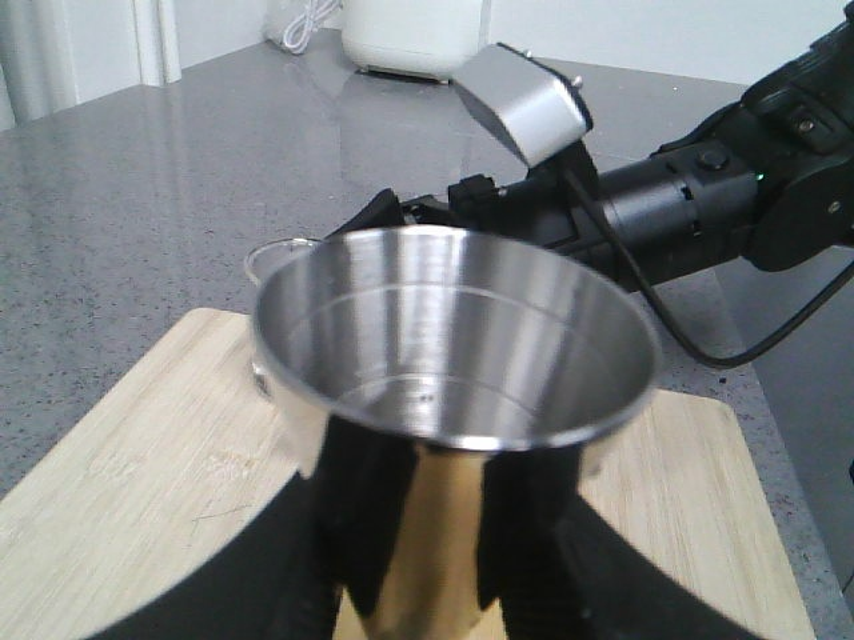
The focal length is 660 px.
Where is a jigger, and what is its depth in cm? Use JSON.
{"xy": [446, 366], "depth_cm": 10.1}
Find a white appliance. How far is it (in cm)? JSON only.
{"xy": [422, 39], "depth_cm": 91.5}
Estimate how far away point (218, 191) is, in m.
0.535
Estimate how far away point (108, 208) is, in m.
0.485
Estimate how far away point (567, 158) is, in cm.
26.8
